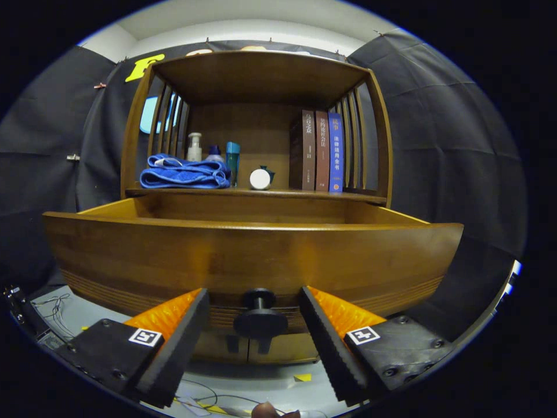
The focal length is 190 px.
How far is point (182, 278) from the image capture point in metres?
0.124

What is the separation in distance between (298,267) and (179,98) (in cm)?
68.0

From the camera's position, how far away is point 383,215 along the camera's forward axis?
0.317 meters

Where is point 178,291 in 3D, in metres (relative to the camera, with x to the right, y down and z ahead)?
(-0.079, 0.078, 0.126)

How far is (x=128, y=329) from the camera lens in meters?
0.049

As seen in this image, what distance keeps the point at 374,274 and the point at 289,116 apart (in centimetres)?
66.7

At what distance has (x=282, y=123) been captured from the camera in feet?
2.075

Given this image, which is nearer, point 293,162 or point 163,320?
point 163,320

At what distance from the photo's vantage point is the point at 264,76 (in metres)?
0.404

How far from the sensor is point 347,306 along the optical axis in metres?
0.102

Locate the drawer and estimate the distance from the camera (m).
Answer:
(251, 256), 0.128 m

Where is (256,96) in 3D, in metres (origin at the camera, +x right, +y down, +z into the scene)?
(-0.060, -0.448, 0.544)

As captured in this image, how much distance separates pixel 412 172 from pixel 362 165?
0.552 m

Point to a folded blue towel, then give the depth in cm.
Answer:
(184, 173), 32.0 cm

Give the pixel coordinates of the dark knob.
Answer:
(260, 316)

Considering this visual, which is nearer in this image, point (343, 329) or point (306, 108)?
point (343, 329)

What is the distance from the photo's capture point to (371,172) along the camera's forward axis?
0.929 m

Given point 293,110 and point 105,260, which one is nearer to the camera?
point 105,260

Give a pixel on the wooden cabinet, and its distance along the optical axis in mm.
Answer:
(257, 75), 401 mm

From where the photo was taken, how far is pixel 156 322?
0.071 meters

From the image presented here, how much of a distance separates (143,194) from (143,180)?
4.4cm
